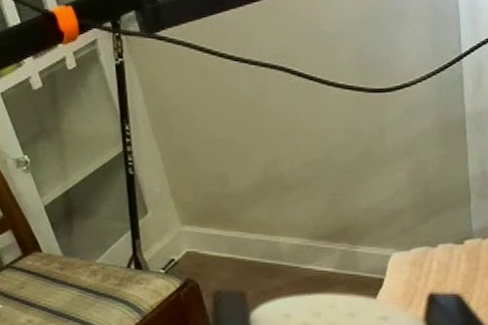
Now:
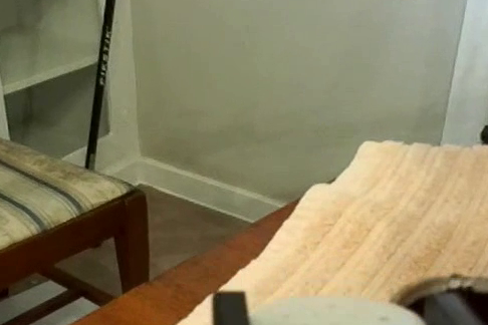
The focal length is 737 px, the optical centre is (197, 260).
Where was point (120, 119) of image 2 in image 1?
[155, 197]
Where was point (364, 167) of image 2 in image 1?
[398, 283]
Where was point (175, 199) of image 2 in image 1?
[223, 259]
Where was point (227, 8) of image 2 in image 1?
[232, 75]
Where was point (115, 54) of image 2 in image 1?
[137, 140]
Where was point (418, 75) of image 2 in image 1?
[429, 99]
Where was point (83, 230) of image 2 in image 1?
out of view
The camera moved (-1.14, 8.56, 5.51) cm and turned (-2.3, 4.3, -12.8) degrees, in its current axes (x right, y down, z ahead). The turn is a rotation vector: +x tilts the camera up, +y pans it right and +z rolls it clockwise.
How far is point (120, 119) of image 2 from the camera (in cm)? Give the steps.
In image 1: (155, 197)
Lens distortion: small
Without the rotation = (155, 197) rotated by (2.3, -4.3, 12.8) degrees = (118, 153)
Shift in y = 153 - 119 = 34 px
Pixels from centre = 153 - 260 = -107 px
Depth = (focal length * move down - pixels from centre * move ahead) / shift = (737 * 8.56 - (-107) * 5.51) / 34 = (6308.72 - (-589.57)) / 34 = 6898.29 / 34 = 202.9 cm
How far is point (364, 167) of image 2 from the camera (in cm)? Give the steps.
In image 1: (398, 283)
Lens distortion: small
Without the rotation = (398, 283) rotated by (2.3, -4.3, 12.8) degrees = (333, 291)
Shift in y = 291 - 167 = 124 px
Pixels from centre = 291 - 260 = 31 px
Depth = (focal length * move down - pixels from centre * move ahead) / shift = (737 * 8.56 - 31 * 5.51) / 124 = (6308.72 - 170.81) / 124 = 6137.91 / 124 = 49.5 cm
